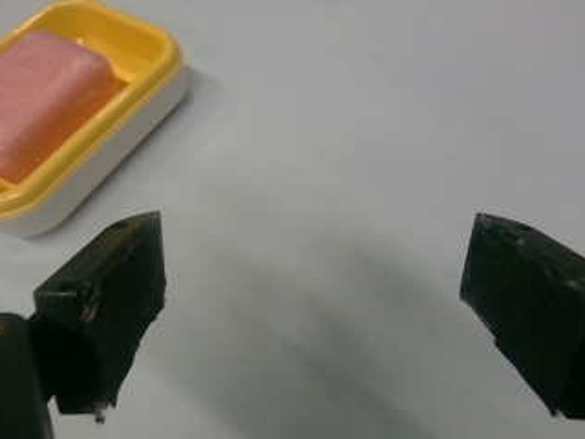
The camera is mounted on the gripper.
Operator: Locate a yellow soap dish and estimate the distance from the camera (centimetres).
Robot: column 152, row 70, 19.5 cm
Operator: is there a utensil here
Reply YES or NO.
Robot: NO
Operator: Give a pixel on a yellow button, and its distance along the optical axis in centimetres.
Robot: no yellow button in this image
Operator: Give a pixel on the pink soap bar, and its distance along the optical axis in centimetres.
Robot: column 24, row 101, 17.7 cm
